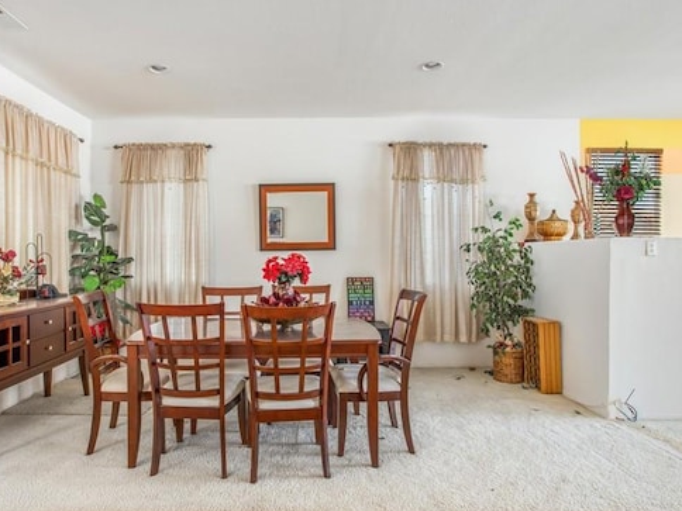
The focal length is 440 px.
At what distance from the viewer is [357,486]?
229cm

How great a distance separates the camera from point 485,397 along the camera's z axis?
147 inches

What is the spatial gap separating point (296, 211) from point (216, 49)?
75.6 inches

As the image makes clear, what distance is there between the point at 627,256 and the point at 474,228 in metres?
1.53

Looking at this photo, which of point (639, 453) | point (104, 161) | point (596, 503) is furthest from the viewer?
point (104, 161)

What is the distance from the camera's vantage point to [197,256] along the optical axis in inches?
182

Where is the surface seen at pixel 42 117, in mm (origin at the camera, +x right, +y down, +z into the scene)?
(-2604, -1203, 3938)

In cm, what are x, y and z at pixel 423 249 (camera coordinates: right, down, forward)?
(86, -6, 465)

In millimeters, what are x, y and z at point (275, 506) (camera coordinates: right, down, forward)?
(-316, 1213, 2120)

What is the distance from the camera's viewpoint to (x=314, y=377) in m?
3.17

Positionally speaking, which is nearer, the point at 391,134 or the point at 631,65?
the point at 631,65

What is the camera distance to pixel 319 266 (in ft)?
15.7

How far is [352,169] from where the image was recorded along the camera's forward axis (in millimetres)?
4806

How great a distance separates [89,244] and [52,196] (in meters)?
0.53

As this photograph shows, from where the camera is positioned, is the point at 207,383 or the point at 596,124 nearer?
the point at 207,383

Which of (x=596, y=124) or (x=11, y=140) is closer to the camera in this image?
(x=11, y=140)

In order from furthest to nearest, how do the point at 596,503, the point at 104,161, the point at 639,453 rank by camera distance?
the point at 104,161
the point at 639,453
the point at 596,503

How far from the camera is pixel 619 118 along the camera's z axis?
4.86 m

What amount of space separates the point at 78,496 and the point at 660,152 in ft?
19.6

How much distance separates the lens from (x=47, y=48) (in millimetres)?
3130

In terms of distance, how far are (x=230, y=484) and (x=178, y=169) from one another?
3.36m

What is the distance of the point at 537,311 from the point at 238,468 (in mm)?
3102

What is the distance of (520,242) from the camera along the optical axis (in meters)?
4.54
